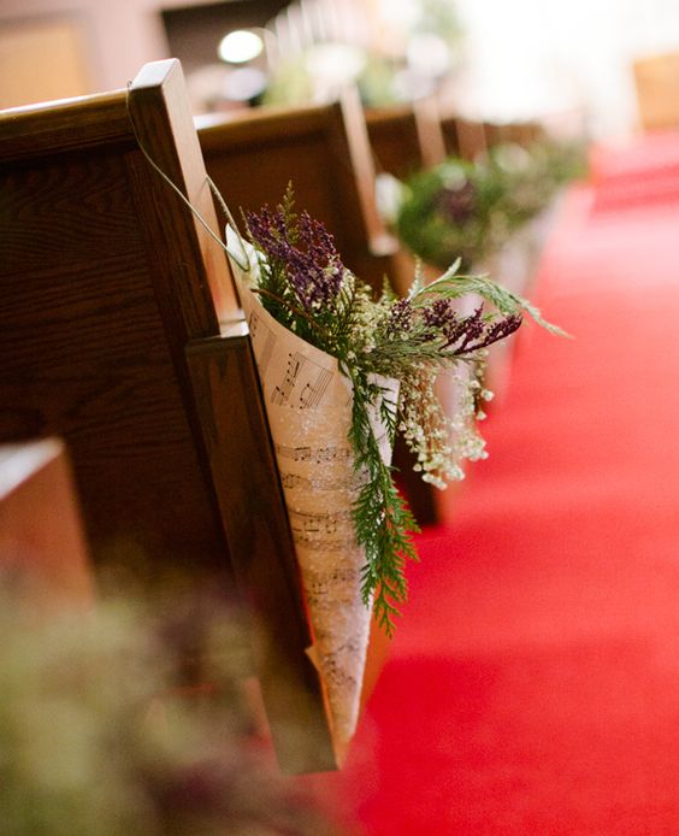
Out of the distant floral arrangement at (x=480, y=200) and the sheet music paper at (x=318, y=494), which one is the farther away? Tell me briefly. The farther one is the distant floral arrangement.
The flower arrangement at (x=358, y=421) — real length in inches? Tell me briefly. I'd guess 15.3 inches.
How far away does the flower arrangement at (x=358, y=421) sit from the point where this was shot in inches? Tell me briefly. 43.8 inches from the camera.
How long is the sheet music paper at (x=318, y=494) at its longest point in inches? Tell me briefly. Probably 14.2 inches.
